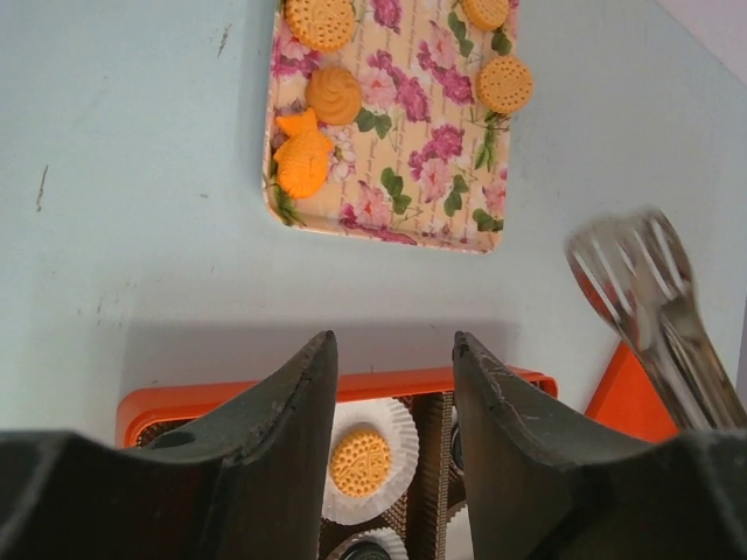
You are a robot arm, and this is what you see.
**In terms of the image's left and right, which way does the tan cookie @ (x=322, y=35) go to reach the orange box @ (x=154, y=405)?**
left

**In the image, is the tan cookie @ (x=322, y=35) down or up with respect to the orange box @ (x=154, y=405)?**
up

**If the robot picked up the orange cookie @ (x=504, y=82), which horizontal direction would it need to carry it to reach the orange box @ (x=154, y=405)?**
left

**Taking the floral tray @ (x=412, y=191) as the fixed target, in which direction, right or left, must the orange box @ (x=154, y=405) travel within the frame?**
right

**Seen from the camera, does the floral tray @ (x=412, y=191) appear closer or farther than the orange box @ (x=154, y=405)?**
farther

